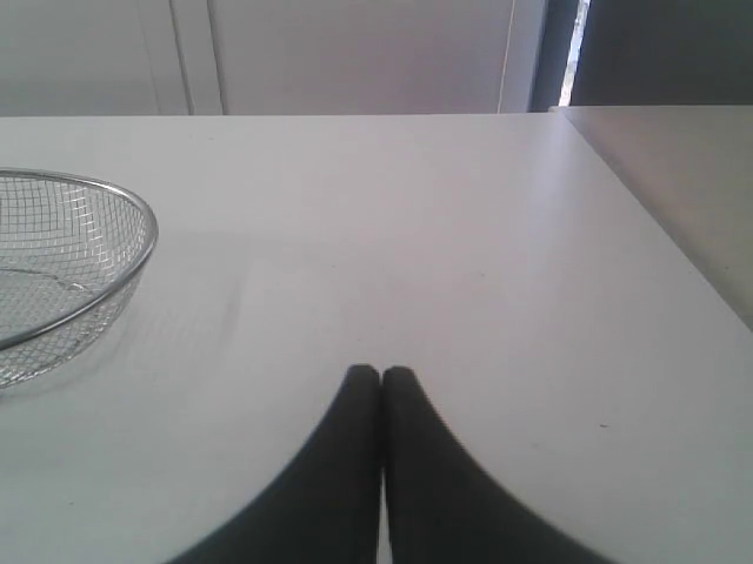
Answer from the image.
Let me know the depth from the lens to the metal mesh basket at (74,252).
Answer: The distance from the camera to the metal mesh basket at (74,252) comes out to 43.7 cm.
